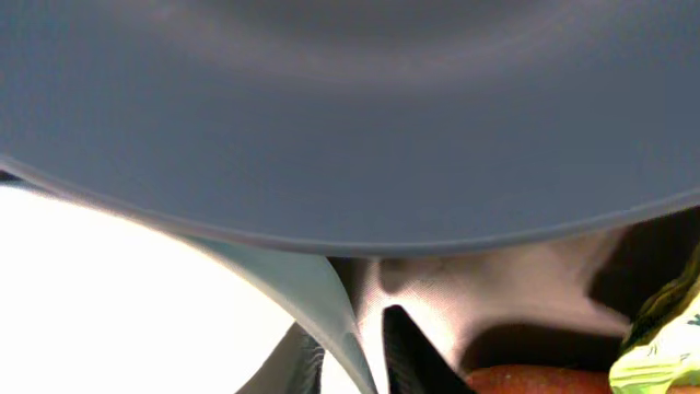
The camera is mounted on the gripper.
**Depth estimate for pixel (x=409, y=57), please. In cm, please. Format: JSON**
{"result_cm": 8.4}

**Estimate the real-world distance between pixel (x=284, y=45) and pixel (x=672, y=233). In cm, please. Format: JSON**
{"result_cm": 11.4}

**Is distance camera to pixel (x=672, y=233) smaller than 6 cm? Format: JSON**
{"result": false}

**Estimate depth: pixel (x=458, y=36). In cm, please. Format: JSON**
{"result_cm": 8.2}

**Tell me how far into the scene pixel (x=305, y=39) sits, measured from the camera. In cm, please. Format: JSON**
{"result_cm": 8.4}

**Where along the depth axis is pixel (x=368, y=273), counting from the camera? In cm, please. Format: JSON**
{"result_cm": 10.5}

